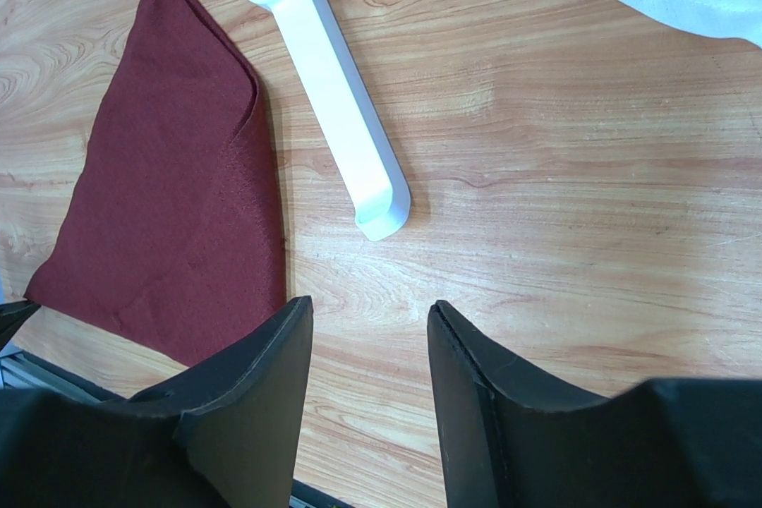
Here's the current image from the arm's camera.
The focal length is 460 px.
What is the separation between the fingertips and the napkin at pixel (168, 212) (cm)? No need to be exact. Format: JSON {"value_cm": 32}
